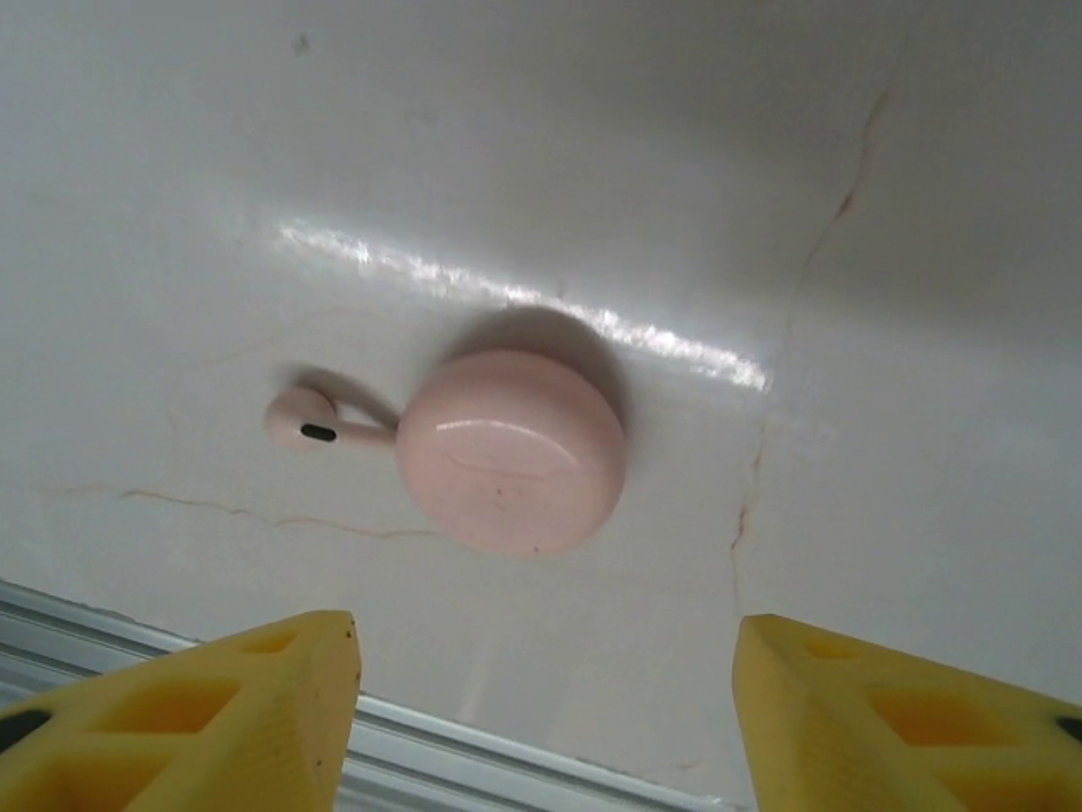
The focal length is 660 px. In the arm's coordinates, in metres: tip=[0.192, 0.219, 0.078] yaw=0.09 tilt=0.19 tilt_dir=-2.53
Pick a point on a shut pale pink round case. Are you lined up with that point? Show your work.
Shut pale pink round case: at (511, 450)
Where the gripper would land: (583, 460)
Offset right in the picture ≈ -0.014 m
Offset up in the picture ≈ 0.001 m
Picture right, in the arm's axes = (cos(yaw), sin(yaw)) = (cos(0.09), sin(0.09)) = (0.996, 0.090)
Picture up, in the arm's axes = (-sin(yaw), cos(yaw)) = (-0.090, 0.996)
Move = offset right × picture right + offset up × picture up = -0.014 × (0.996, 0.090) + 0.001 × (-0.090, 0.996) = (-0.014, 0.000) m
New position = tip + move = (0.192, 0.219) + (-0.014, 0.000) = (0.178, 0.219) m
Length of the move = √((-0.014)² + 0.000²) = 0.014 m
Lined up (within 0.02 m)? 0.014 < 0.02, so yes
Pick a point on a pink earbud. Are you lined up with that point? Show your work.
Pink earbud: at (313, 422)
Where the gripper would land: (583, 460)
Offset right in the picture ≈ -0.063 m
Offset up in the picture ≈ -0.004 m
Picture right, in the arm's axes = (cos(yaw), sin(yaw)) = (cos(0.09), sin(0.09)) = (0.996, 0.090)
Picture up, in the arm's axes = (-sin(yaw), cos(yaw)) = (-0.090, 0.996)
Move = offset right × picture right + offset up × picture up = -0.063 × (0.996, 0.090) + (-0.004) × (-0.090, 0.996) = (-0.062, -0.010) m
New position = tip + move = (0.192, 0.219) + (-0.062, -0.010) = (0.130, 0.209) m
Length of the move = √((-0.062)² + (-0.010)²) = 0.063 m
Lined up (within 0.02 m)? 0.063 ≥ 0.02, so no
